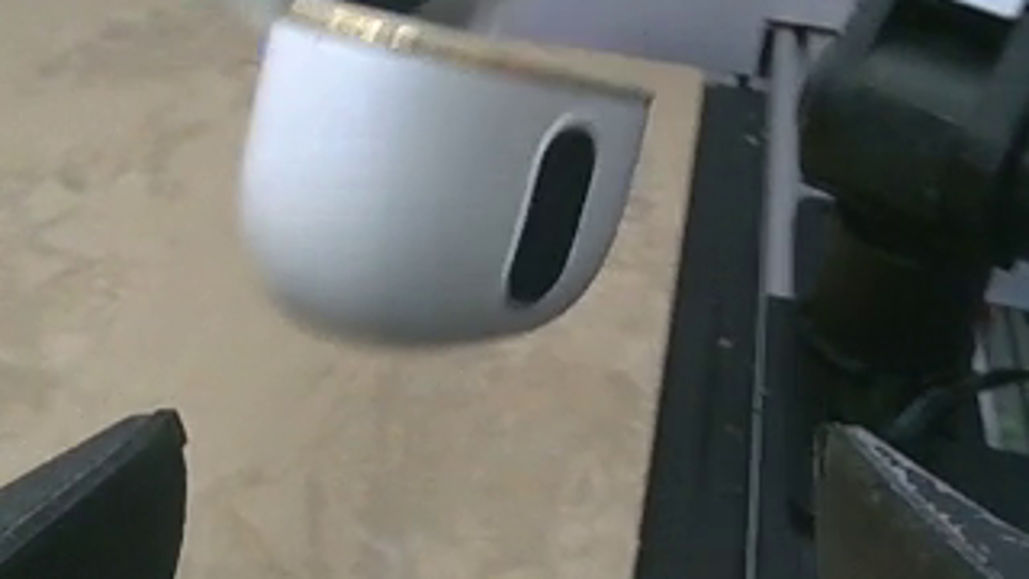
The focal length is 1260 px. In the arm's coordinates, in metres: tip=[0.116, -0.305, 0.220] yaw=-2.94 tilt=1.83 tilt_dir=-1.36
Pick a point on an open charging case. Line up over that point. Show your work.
Open charging case: at (413, 194)
Going straight down, the gripper lands: below the picture
Gap right in the picture ≈ -0.008 m
Gap up in the picture ≈ -0.017 m (measured in the arm's xy plane; from this camera angle, the point appears above the landing spot)
Picture right, in the arm's axes = (cos(yaw), sin(yaw)) = (cos(-2.94), sin(-2.94)) = (-0.980, -0.200)
Picture up, in the arm's axes = (-sin(yaw), cos(yaw)) = (0.200, -0.980)
Move = gap right · picture right + gap up · picture up = -0.008 · (-0.980, -0.200) + (-0.017) · (0.200, -0.980) = (0.004, 0.018) m
Goal = tip + move = (0.116, -0.305) + (0.004, 0.018) = (0.120, -0.287) m
Distance to move = √(0.004² + 0.018²) = 0.018 m
Lined up before the move (within 0.02 m)? 0.018 < 0.02, so yes
